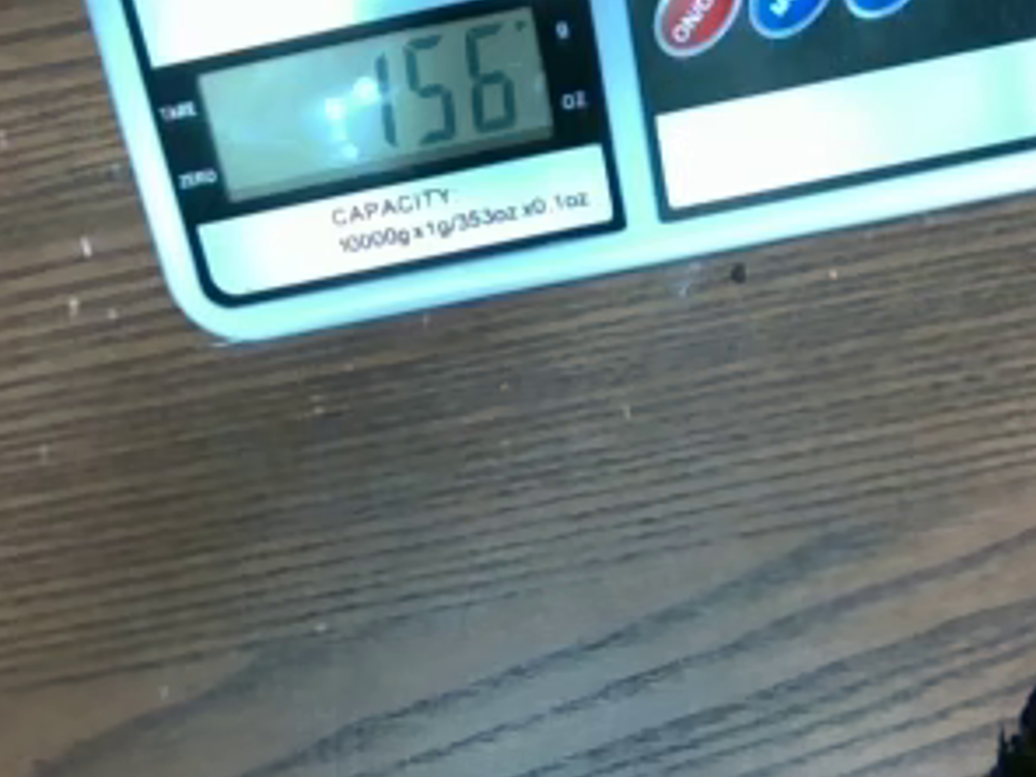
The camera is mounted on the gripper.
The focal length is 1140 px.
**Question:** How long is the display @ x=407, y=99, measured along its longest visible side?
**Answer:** 5.2 cm end to end.

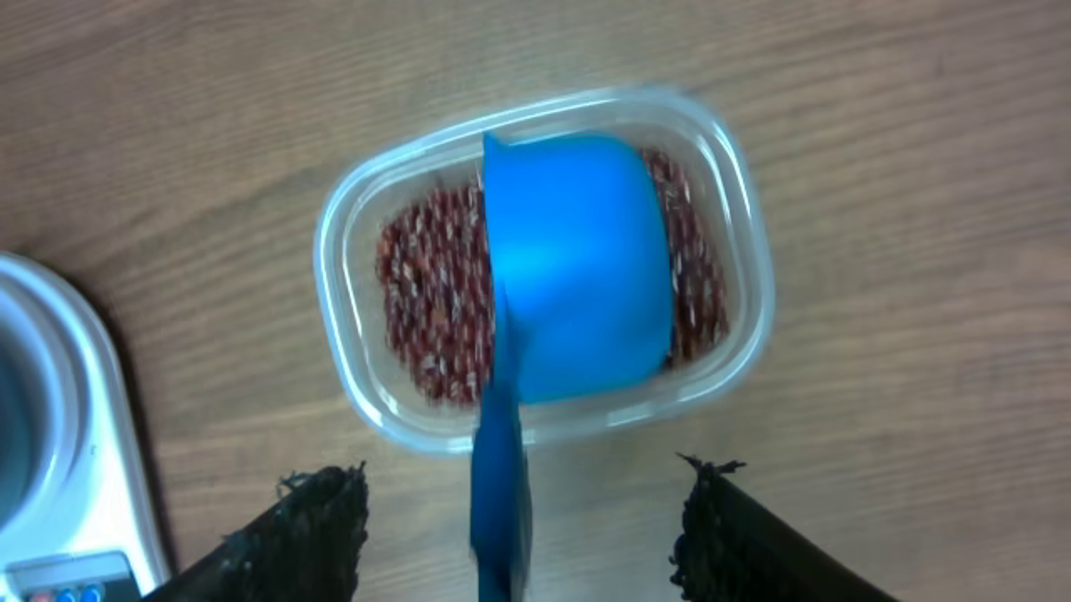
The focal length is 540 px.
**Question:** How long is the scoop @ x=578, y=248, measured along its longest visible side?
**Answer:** 7.6 cm end to end.

